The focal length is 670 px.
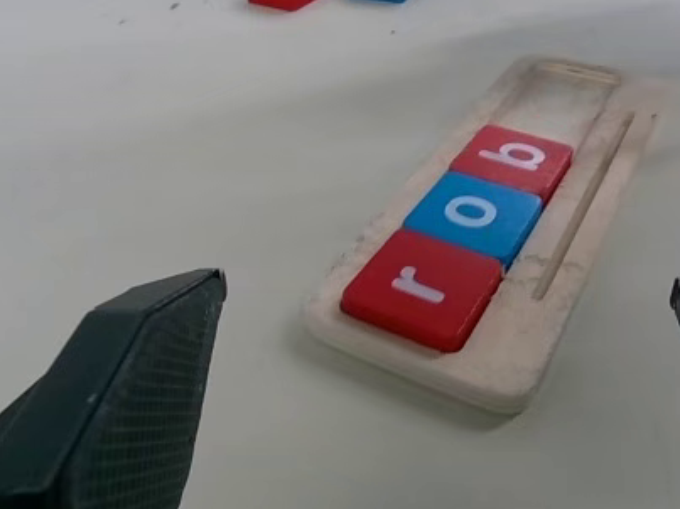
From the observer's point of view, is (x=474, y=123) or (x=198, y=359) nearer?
(x=198, y=359)

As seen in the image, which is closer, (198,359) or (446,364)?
(198,359)

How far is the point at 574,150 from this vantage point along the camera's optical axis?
21.1cm

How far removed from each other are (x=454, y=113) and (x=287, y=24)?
0.376 ft

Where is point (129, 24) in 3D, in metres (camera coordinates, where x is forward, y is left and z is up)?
(0.330, 0.101, 0.112)

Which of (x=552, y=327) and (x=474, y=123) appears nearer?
(x=552, y=327)

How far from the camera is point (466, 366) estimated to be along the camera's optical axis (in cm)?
14.5

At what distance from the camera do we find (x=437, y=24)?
1.008 feet

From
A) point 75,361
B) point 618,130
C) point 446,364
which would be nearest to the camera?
point 75,361

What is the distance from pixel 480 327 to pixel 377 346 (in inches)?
0.96

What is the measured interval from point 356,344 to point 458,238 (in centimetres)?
4.0

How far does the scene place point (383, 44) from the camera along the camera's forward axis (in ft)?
0.963

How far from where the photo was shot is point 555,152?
0.202 meters

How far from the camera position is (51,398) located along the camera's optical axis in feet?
0.217

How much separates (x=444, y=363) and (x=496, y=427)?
1.8 cm

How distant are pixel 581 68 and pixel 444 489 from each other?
186mm

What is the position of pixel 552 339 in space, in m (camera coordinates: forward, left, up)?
(0.149, -0.049, -0.020)

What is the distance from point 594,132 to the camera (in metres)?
0.217

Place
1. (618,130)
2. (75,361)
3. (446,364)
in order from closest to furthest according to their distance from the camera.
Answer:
(75,361) → (446,364) → (618,130)

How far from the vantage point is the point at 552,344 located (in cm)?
14.8

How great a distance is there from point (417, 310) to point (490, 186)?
2.16 inches

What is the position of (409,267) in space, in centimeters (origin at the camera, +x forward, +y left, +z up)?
(16.4, -1.7, -0.3)

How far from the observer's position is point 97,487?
64 mm
